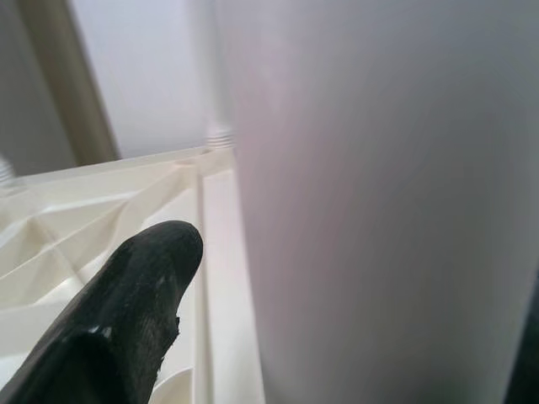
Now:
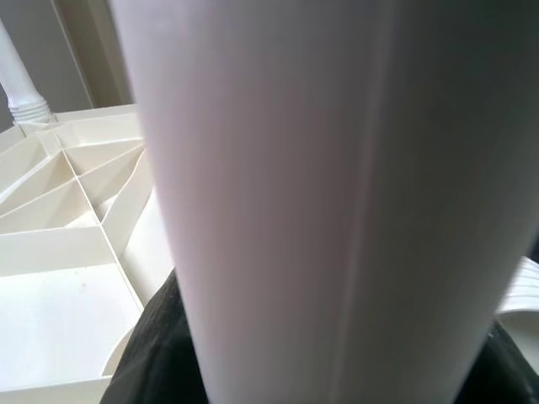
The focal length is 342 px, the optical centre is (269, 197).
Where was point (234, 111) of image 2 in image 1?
out of view
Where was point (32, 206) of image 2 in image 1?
out of view
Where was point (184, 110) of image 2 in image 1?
out of view
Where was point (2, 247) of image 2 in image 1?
out of view
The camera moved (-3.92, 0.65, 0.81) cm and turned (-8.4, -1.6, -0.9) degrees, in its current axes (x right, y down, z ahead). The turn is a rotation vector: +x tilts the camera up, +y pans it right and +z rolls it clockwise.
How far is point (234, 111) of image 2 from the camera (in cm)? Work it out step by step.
Match in image 1: out of view, so can't triangulate
Estimated depth ≈ 4.5 cm
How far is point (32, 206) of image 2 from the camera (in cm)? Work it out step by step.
Match in image 1: out of view, so can't triangulate
Estimated depth ≈ 28.5 cm
